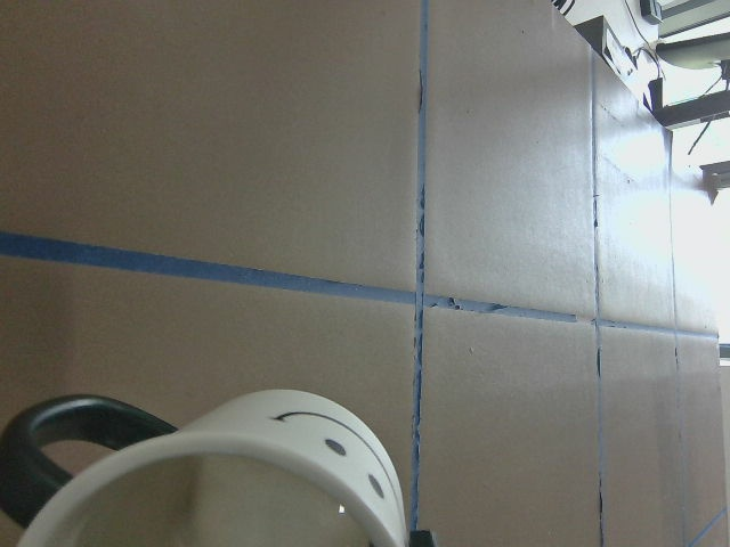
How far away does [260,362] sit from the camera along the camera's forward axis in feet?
1.050

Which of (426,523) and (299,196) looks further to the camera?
(426,523)

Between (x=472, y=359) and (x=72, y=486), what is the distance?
0.411m

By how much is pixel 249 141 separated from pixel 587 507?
59.9 centimetres

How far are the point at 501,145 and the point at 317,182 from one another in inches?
10.41

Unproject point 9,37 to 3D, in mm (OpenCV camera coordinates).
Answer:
(-158, -106, 234)

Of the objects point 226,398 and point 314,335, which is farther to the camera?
point 314,335

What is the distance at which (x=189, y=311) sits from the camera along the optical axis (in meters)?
0.289

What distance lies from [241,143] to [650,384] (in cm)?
80.0

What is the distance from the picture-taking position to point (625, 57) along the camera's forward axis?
3.316 ft

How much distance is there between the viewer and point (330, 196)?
1.210ft

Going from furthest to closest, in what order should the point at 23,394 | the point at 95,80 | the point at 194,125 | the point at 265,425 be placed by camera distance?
the point at 194,125 > the point at 95,80 > the point at 23,394 > the point at 265,425

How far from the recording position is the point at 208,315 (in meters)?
0.297

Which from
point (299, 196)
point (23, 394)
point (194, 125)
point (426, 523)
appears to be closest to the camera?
point (23, 394)

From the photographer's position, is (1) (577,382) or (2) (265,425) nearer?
(2) (265,425)

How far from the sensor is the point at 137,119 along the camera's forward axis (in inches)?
10.78

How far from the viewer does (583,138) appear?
27.98 inches

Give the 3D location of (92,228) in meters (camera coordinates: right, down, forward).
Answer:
(-0.131, -0.023, 0.255)

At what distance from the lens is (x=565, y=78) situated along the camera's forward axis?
2.222 feet

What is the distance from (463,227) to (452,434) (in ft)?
0.608

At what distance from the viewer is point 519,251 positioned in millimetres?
563

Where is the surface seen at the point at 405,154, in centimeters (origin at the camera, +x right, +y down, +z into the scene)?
(3.3, -9.9, 43.1)

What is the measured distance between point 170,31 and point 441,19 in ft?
0.912
